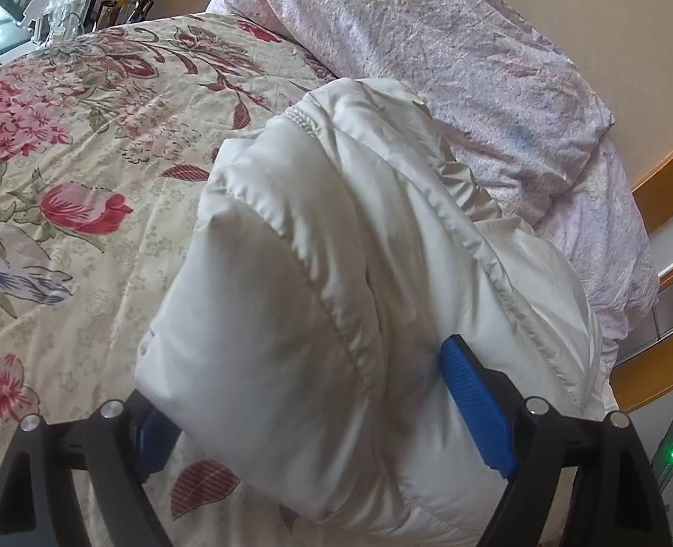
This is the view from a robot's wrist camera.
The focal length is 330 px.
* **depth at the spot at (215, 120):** 0.207 m
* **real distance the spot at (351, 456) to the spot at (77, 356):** 0.104 m
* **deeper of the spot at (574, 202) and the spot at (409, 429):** the spot at (574, 202)
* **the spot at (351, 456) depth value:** 0.087 m
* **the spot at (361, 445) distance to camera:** 0.089 m
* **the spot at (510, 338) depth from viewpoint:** 0.117 m
